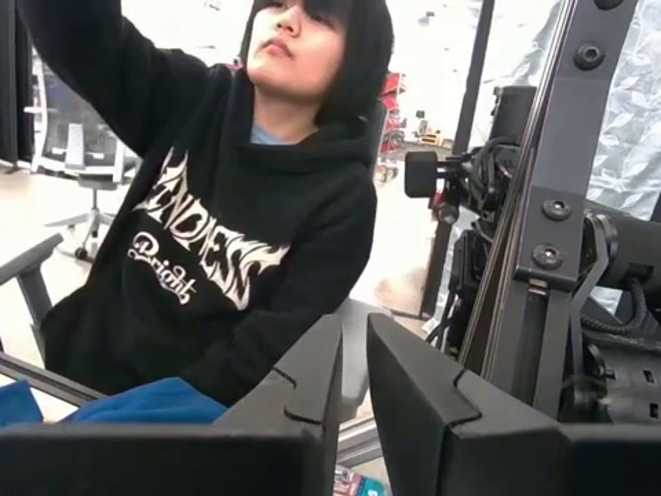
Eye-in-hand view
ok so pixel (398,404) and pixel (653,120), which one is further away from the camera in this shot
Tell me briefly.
Farther: pixel (653,120)
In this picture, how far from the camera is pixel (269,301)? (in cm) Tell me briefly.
Maybe 44.6 cm.
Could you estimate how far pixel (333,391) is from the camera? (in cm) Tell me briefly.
The camera is 7.1 cm from pixel (333,391).
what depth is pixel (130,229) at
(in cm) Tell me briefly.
The camera is 49.0 cm from pixel (130,229).
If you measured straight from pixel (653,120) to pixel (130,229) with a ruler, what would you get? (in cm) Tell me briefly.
The distance is about 168.7 cm.
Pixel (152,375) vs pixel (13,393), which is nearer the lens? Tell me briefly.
Pixel (13,393) sits closer.
